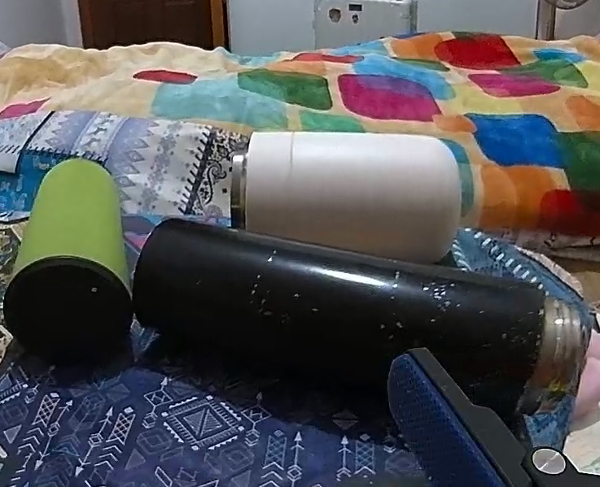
[request] If I'm looking through this camera, how far away is the surface at (32, 474) in cm? Digits only.
[reply] 17.4
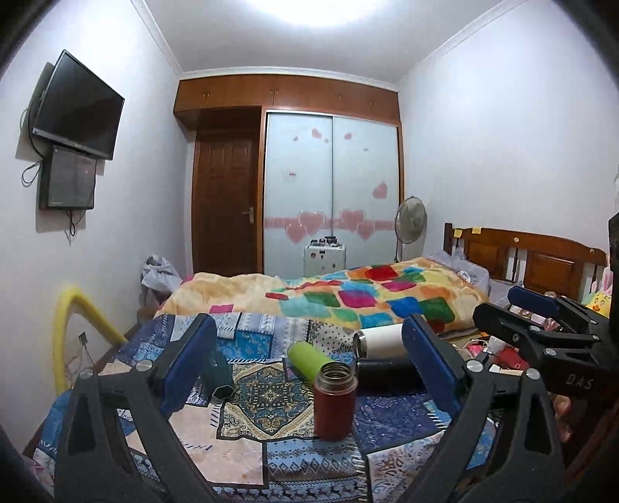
[request] If I'm looking through this camera, how far away is the surface at (205, 201) in cm? Digits only.
[reply] 278.5
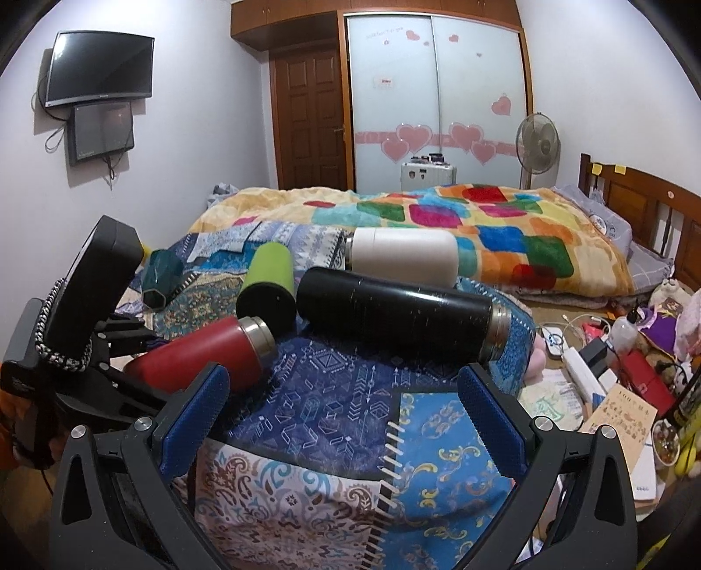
[request] If I'm looking through this camera, how far away is the surface at (507, 262) in cm? Digits only.
[reply] 60.4
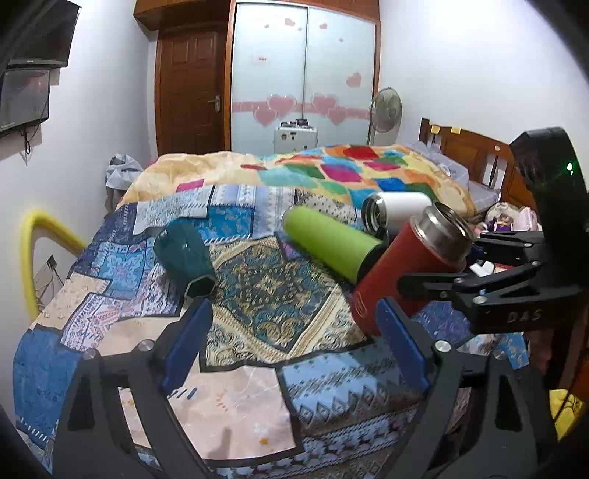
[request] If I'm looking through this camera, how far away is the surface at (191, 123) in cm? Digits only.
[reply] 226.4
